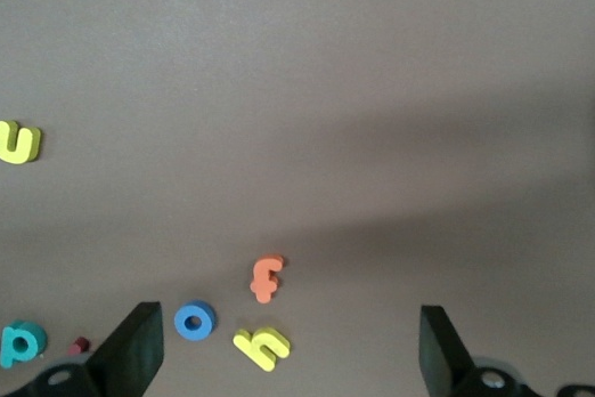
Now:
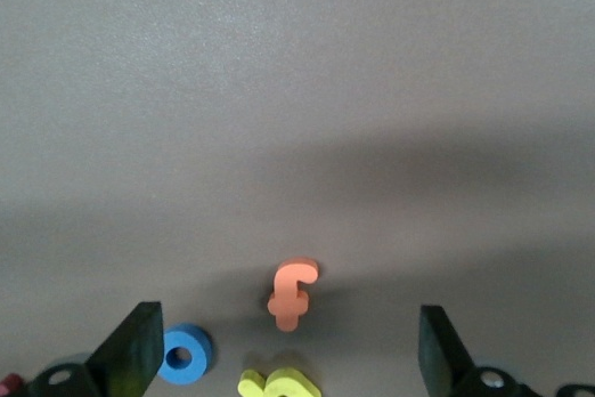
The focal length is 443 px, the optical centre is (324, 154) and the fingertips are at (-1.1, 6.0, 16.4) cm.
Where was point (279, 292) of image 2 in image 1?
[257, 277]
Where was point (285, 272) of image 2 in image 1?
[261, 264]
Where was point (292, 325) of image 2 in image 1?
[267, 299]
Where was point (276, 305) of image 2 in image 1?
[255, 286]
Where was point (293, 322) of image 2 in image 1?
[267, 297]
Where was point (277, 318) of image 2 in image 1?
[257, 295]
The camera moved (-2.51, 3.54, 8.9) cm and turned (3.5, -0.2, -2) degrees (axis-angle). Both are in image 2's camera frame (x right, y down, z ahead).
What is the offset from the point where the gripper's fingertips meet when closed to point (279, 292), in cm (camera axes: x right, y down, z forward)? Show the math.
In image 1: (257, 277)
Lens distortion: small
Without the rotation = (257, 277) rotated by (-3.5, 0.2, 2) degrees = (253, 304)
Shift in x = 253 − 279 = -26 px
Pixels from centre = 253 − 324 = -71 px
Depth = (focal length × move right − pixels from centre × move ahead) / shift = (443 × (-2.51) − (-71) × 8.9) / (-26) = (-1111.93 − (-631.9)) / (-26) = -480.03 / (-26) = 18.5 cm
Right of the camera = (x − centre x) × depth / focal length = (279 − 324) × 18.5 / 443 = -1.9 cm
Down from the camera = (y − centre y) × depth / focal length = (292 − 154) × 18.5 / 443 = 5.8 cm
From the fingertips = (right, down, depth) − fingertips = (-1.9, 5.8, 18.5) − (-1.1, 6.0, 16.4) = (-0.8, -0.2, 2.1) cm
Would the fingertips close on that exact spot? no
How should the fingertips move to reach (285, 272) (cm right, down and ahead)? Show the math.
In image 1: (261, 264)
Lens distortion: small
Without the rotation = (261, 264) rotated by (-3.5, 0.2, 2) degrees = (257, 291)
Shift in x = 257 − 285 = -28 px
Pixels from centre = 257 − 324 = -67 px
Depth = (focal length × move right − pixels from centre × move ahead) / shift = (443 × (-2.51) − (-67) × 8.9) / (-28) = (-1111.93 − (-596.3)) / (-28) = -515.63 / (-28) = 18.4 cm
Right of the camera = (x − centre x) × depth / focal length = (285 − 324) × 18.4 / 443 = -1.6 cm
Down from the camera = (y − centre y) × depth / focal length = (272 − 154) × 18.4 / 443 = 4.9 cm
From the fingertips = (right, down, depth) − fingertips = (-1.6, 4.9, 18.4) − (-1.1, 6.0, 16.4) = (-0.5, -1.1, 2.0) cm
Would the fingertips close on that exact spot? no
